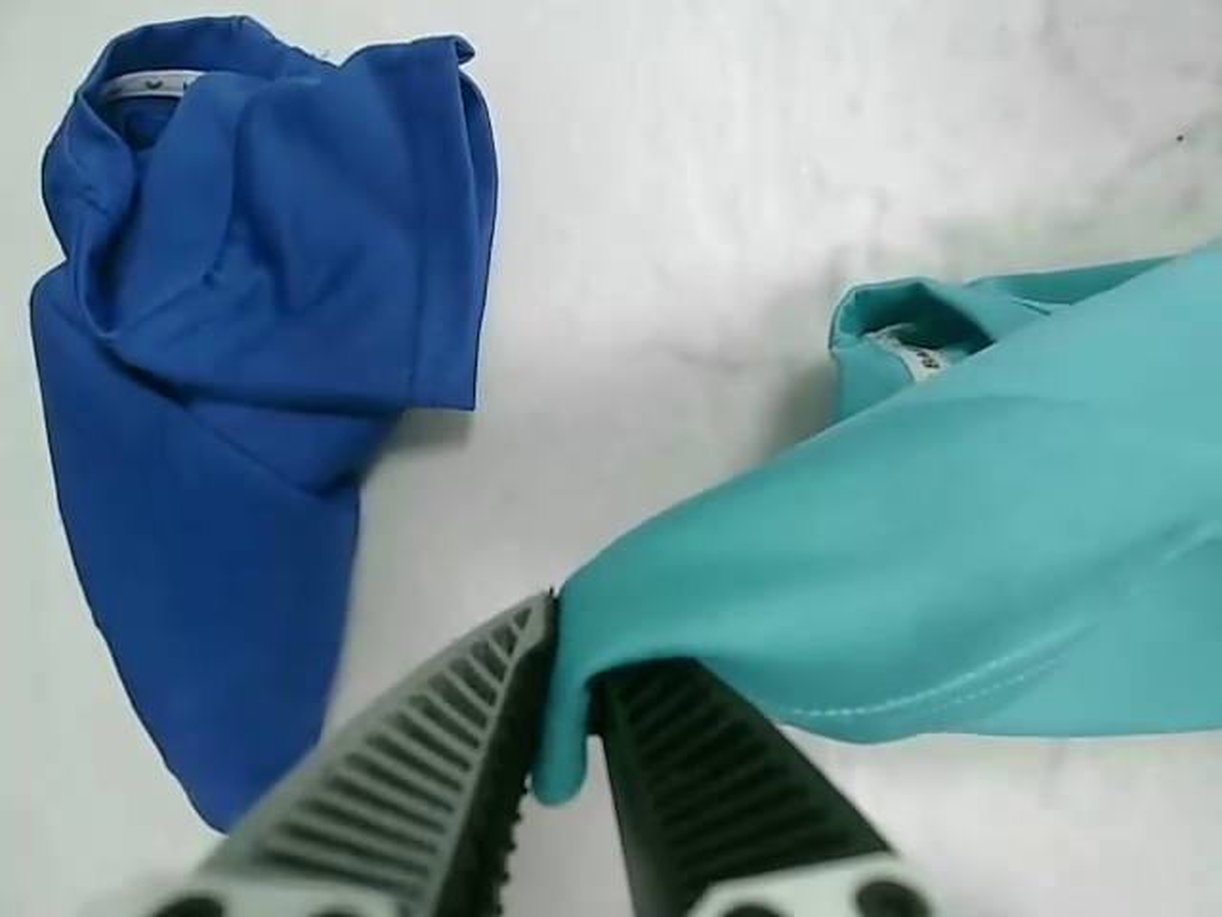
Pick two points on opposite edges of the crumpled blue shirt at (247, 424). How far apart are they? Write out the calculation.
Real span ≈ 23.2 cm
Opposite edges: (211, 823), (282, 43)
Span in the image = √((282 - 211)² + (823 - 43)²) = 783 px
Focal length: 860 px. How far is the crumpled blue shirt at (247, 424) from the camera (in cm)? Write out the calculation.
Depth = focal length × real span / span in the image = 860 × 23.2 / 783 = 25.5 cm
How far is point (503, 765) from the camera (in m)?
0.10
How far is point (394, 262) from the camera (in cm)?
24.2
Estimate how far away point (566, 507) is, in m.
0.25
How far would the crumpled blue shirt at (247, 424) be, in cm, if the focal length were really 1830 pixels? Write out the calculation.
Depth = focal length × real span / span in the image = 1830 × 23.2 / 783 = 54.2 cm
